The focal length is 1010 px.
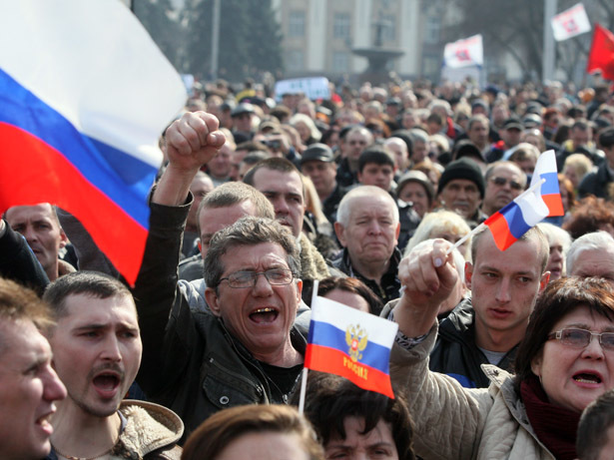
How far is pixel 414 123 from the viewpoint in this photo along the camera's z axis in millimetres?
15405

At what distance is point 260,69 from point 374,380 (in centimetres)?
6114

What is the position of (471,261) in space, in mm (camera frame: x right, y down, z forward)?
(762, 148, 4691)

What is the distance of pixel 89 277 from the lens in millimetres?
3442

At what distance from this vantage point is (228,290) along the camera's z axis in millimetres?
3892

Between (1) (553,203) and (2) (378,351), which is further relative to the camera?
(1) (553,203)

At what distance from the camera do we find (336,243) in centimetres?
755

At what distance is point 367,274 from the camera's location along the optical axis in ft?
20.4

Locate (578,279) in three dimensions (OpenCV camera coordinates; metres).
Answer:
(1.01, 0.19, 3.77)

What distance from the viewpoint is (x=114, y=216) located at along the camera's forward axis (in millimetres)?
3025

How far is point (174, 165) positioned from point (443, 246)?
0.92m

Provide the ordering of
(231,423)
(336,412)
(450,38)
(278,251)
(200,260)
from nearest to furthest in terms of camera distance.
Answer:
(231,423)
(336,412)
(278,251)
(200,260)
(450,38)

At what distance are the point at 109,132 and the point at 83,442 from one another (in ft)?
3.21

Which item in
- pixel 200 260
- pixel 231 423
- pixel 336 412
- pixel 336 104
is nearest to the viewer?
pixel 231 423

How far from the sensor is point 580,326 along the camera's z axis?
141 inches

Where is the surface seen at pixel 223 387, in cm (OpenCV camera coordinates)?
(-30, 57, 367)

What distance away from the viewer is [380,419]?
10.4ft

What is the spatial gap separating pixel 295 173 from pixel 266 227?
2175mm

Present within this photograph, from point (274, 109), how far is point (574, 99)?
14.5 metres

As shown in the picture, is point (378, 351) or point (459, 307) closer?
point (378, 351)

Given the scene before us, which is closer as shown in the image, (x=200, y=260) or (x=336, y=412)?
(x=336, y=412)

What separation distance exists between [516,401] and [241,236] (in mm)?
1200

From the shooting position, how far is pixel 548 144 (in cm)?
1398
